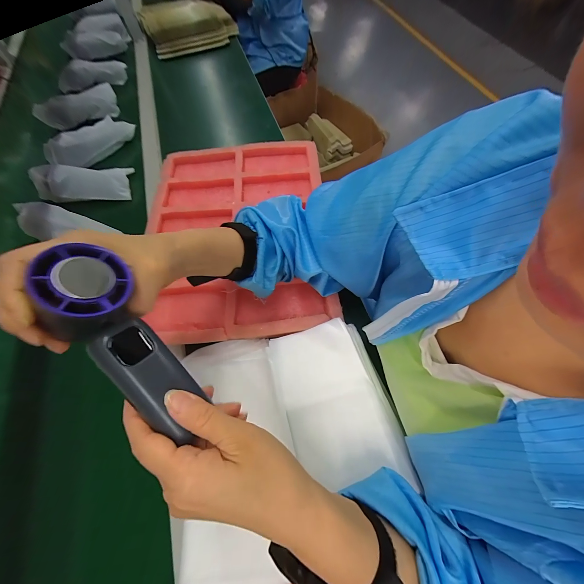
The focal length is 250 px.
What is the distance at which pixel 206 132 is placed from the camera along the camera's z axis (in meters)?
0.936

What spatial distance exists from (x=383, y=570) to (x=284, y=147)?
0.635m

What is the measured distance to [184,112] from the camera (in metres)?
0.884

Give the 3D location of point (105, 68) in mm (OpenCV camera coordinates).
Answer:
(-527, -630, 711)

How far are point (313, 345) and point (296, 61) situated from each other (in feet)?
4.531

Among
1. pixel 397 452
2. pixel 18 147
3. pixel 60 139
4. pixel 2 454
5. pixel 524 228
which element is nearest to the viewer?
pixel 524 228

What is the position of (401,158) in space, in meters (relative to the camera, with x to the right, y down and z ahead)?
(0.102, -0.125, 0.235)

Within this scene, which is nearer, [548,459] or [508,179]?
[548,459]

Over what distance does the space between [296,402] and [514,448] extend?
218 millimetres

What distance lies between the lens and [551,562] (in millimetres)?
137

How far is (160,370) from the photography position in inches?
7.24

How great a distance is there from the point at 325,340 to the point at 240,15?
120.0 centimetres

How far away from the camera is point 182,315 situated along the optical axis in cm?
40.3

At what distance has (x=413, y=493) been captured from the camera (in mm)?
235

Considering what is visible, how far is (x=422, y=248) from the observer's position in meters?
0.205

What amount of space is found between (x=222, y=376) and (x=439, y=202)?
1.013 ft

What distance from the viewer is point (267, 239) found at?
1.038 feet

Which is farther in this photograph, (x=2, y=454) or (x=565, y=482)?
(x=2, y=454)

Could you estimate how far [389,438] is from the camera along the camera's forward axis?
30.8 centimetres

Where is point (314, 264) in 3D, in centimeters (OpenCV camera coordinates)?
(3.0, -3.7, 33.9)

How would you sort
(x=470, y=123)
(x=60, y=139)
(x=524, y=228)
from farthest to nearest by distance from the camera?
(x=60, y=139) → (x=470, y=123) → (x=524, y=228)

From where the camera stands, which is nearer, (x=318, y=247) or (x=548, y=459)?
(x=548, y=459)

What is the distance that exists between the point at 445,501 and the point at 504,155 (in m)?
0.259
